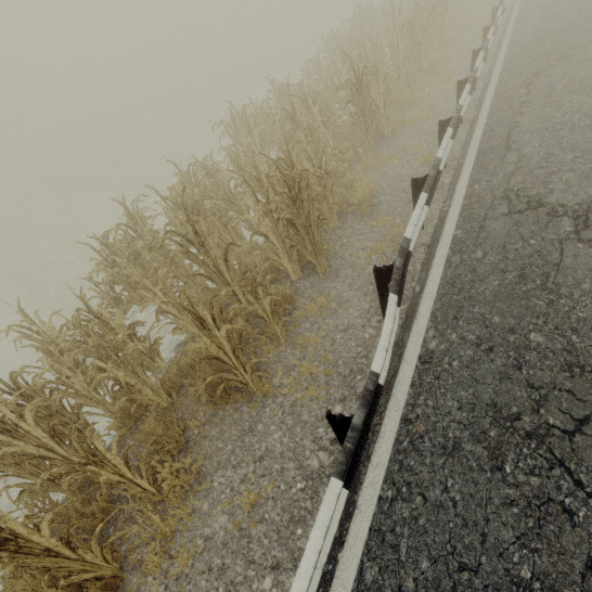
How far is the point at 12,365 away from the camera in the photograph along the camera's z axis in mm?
7989

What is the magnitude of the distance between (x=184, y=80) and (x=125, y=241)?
33947 millimetres

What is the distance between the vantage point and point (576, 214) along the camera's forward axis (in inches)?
183

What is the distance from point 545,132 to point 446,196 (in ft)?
7.31

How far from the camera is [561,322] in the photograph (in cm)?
361

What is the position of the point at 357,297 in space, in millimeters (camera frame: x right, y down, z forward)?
(927, 39, 5195)

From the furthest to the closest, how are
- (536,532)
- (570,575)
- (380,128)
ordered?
(380,128), (536,532), (570,575)

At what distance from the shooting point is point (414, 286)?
4910 mm

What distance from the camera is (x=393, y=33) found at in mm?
12374

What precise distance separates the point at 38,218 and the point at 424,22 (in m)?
17.6

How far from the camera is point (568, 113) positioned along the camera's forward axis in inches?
259

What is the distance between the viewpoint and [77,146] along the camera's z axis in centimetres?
2688

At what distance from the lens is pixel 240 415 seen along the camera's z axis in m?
4.34

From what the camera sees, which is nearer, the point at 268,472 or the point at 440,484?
the point at 440,484

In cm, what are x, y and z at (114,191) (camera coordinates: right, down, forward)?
(-785, -448, 1555)

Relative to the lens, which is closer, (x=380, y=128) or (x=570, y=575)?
(x=570, y=575)

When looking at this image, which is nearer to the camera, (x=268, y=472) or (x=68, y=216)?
(x=268, y=472)

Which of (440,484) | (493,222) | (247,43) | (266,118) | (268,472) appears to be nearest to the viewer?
(440,484)

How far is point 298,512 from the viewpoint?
329 cm

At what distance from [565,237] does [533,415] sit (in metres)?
2.64

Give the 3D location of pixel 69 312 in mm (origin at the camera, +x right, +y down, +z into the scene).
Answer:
(-5698, 454, 8907)
